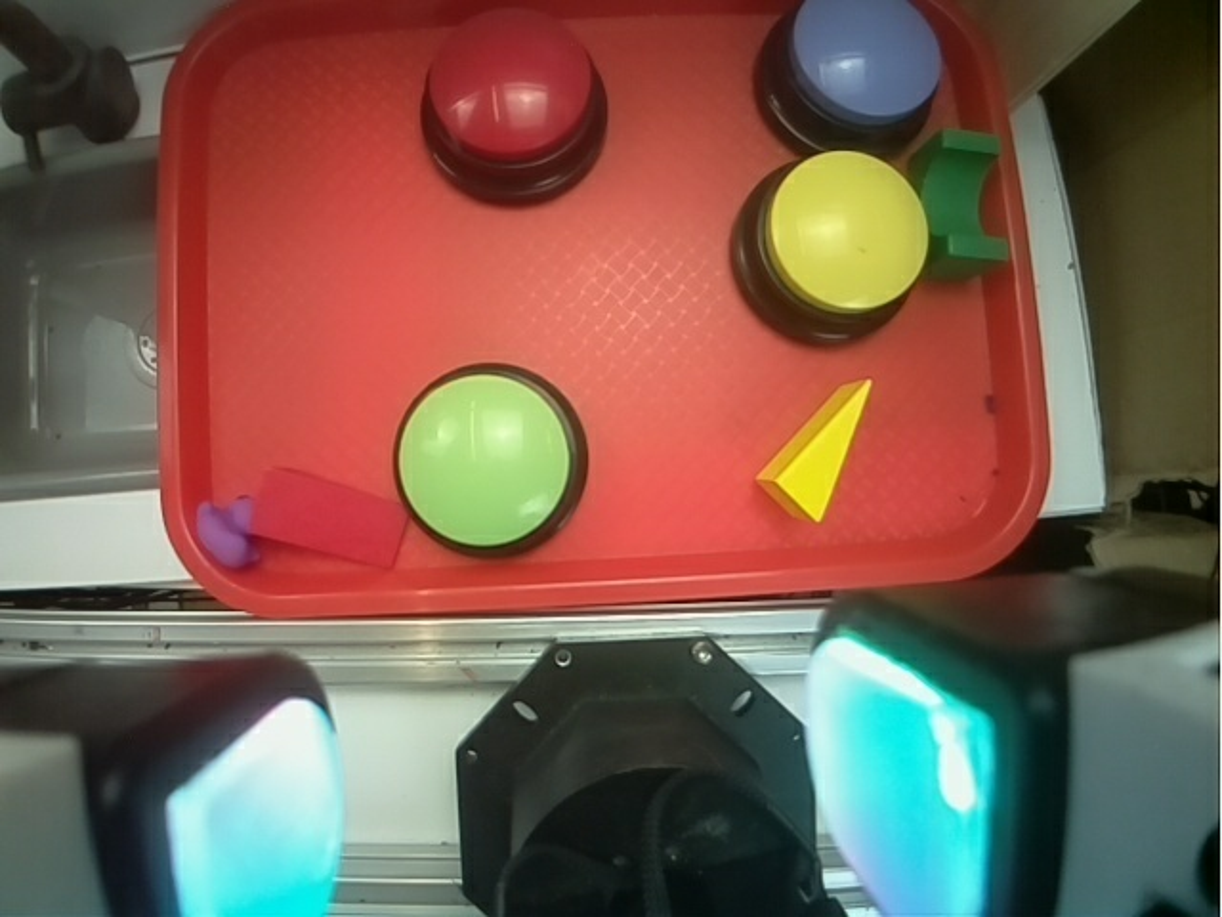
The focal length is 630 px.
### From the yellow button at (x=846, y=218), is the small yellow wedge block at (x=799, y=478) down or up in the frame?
down

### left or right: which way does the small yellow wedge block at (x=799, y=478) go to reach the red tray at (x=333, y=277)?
left

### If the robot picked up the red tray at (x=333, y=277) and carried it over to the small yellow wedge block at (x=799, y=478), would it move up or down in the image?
down

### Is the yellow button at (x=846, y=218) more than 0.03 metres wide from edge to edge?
yes

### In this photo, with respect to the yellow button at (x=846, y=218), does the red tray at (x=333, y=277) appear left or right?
left

